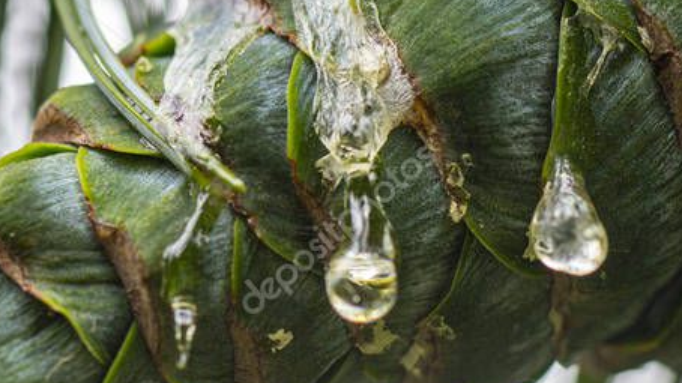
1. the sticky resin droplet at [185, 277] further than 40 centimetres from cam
No
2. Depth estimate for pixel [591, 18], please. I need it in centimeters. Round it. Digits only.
17
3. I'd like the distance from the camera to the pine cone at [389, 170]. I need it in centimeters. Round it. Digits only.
17
